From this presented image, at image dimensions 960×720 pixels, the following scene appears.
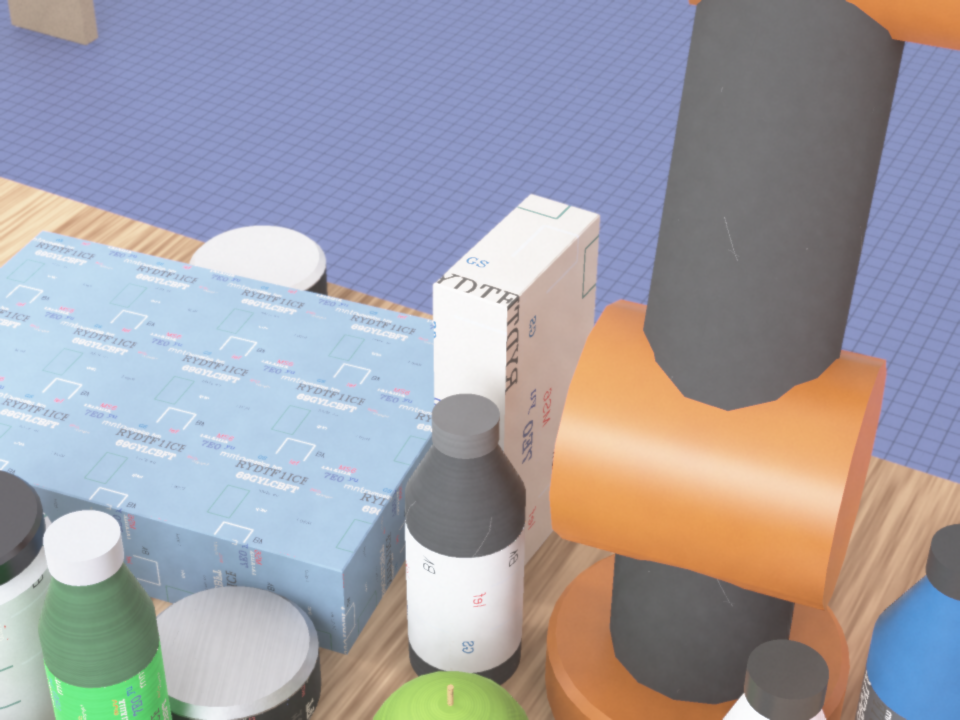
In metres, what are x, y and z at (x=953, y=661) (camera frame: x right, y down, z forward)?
(0.181, 0.115, 0.642)

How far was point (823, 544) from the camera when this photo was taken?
0.659 metres

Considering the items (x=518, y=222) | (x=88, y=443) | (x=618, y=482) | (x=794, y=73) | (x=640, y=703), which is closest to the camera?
(x=794, y=73)

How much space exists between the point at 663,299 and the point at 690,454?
6.4 cm

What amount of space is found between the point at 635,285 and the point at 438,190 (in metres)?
0.426

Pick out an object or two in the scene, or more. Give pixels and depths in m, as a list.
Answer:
- bottle (99,626): 0.671 m

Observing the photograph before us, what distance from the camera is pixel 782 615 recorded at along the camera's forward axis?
74.1 cm

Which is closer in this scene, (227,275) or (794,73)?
(794,73)

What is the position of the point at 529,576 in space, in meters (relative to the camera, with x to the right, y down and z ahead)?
(0.026, 0.112, 0.869)

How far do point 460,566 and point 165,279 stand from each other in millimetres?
324

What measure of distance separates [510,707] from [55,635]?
192mm

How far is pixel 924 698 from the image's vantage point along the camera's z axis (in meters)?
0.649

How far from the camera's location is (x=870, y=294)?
8.592ft

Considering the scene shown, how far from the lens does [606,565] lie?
2.708 ft

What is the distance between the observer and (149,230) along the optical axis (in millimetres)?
1136

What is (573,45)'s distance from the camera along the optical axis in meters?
3.316

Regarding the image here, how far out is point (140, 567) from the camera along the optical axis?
843 mm

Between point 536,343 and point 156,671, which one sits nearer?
point 156,671
